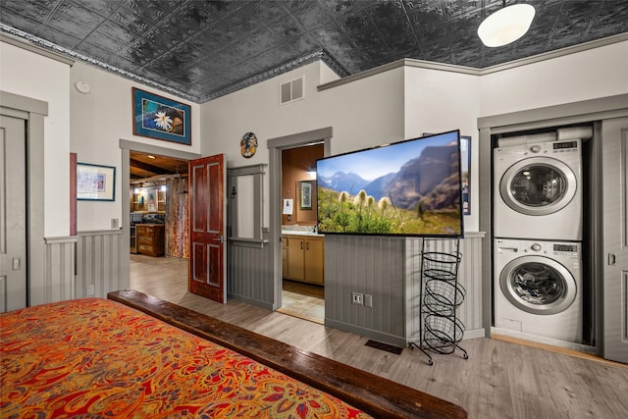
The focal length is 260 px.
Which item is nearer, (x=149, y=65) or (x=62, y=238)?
(x=62, y=238)

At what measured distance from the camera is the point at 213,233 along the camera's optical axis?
3.78m

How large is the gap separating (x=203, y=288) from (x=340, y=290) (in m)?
2.22

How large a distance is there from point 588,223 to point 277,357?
317cm

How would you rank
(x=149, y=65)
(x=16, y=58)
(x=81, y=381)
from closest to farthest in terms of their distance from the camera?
(x=81, y=381), (x=16, y=58), (x=149, y=65)

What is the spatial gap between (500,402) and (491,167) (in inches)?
86.3

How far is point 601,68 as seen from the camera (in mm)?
2299

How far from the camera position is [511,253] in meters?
2.75

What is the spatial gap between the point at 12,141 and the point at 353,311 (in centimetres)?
350

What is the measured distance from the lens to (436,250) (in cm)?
260

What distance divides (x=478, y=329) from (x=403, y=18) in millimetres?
3187

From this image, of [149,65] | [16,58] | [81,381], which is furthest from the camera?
[149,65]

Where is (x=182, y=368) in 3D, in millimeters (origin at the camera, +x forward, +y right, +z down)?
(957, -483, 581)

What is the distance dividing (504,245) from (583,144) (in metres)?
1.22

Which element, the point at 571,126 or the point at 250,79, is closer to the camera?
the point at 571,126

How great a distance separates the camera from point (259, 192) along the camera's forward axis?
3.58 metres

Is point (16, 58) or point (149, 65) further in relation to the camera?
point (149, 65)

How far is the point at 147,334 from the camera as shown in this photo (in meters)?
1.22

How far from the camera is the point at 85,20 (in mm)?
2521

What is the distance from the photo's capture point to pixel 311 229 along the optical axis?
510cm

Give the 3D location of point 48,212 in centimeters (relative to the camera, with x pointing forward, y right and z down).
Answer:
(240, -244, 3)

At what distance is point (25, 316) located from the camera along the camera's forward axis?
4.72 feet

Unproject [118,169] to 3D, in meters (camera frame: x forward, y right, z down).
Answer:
(3.41, -2.56, -0.53)
